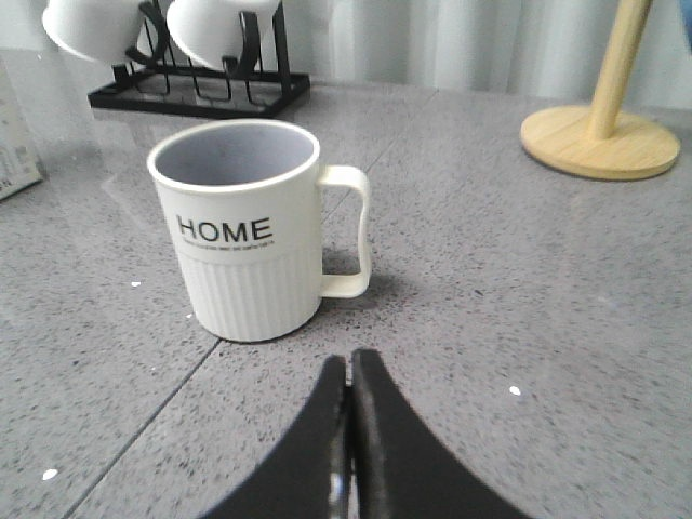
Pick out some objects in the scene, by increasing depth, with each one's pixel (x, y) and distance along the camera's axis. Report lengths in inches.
white mug: [239, 198]; 9.0 in
wooden stand: [597, 141]; 18.0 in
white mug: [208, 31]; 19.1 in
white mug: [107, 31]; 21.1 in
black metal rack: [165, 85]; 25.2 in

